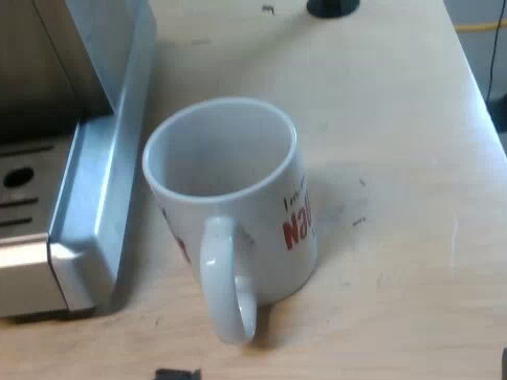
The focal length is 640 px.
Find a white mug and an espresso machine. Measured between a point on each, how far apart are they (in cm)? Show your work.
White mug: pixel (222, 164), depth ≈ 38.6 cm
Espresso machine: pixel (70, 60), depth ≈ 40.4 cm
Offset in the image plane ≈ 11.9 cm
Depth offset = 40.4 − 38.6 = 1.8 cm
Total distance = √(offset in the image plane² + depth offset²) = √(11.9² + 1.8²) = 12.0 cm
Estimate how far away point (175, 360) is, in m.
0.365
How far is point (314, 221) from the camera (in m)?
0.425
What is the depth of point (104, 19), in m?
0.443
